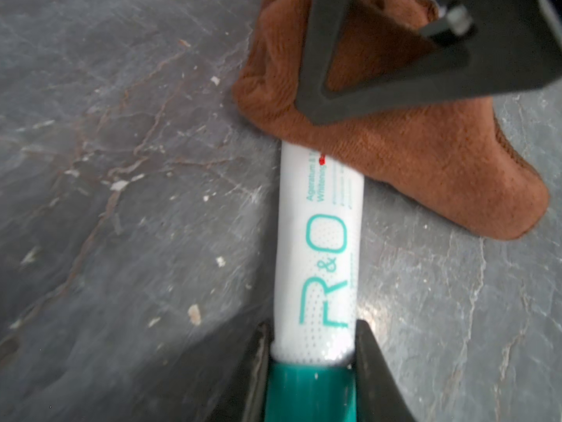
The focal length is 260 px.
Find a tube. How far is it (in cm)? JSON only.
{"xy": [310, 404], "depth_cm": 7.0}
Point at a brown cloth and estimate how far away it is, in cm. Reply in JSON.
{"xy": [439, 151], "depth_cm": 10.6}
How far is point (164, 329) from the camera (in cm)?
9.0
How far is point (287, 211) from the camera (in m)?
0.101
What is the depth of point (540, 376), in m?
0.135
